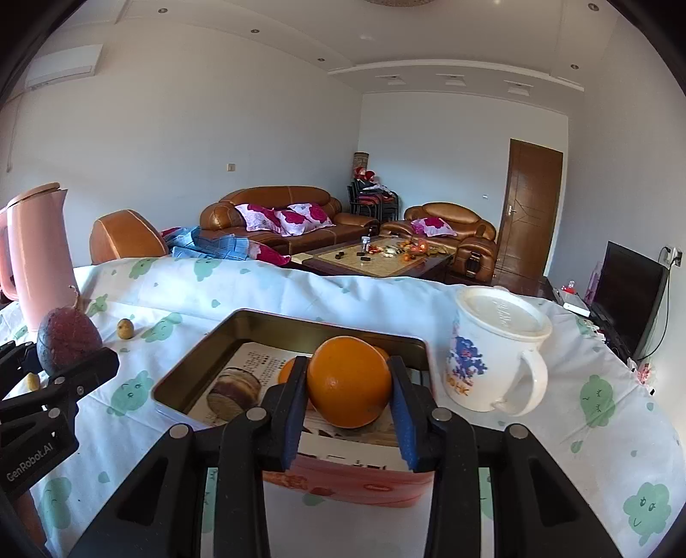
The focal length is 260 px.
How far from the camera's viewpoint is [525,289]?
10.101 feet

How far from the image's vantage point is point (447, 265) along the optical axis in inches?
87.42

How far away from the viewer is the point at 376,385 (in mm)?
97

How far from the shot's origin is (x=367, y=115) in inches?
156.16

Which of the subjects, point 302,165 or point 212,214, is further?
point 302,165

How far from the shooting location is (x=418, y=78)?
287.9 centimetres

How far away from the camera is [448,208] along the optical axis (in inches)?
138.07

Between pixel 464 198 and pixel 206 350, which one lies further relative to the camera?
pixel 464 198

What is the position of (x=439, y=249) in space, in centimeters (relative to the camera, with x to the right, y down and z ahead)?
(85.0, -42.2, 226.7)

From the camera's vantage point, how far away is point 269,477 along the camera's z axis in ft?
0.456

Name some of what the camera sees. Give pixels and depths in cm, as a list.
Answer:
- orange (349, 382): 9.6 cm
- tin box (197, 365): 20.2 cm
- white lidded mug (493, 352): 18.6 cm

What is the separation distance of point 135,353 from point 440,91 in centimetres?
488.0

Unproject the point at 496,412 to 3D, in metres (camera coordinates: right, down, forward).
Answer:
(0.150, 0.117, 0.214)

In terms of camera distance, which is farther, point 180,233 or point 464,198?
point 464,198

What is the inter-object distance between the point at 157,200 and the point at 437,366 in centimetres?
270.4

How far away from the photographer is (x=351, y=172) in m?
4.317

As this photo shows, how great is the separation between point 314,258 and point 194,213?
5.350ft

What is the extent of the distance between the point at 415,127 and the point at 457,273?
2.624 metres
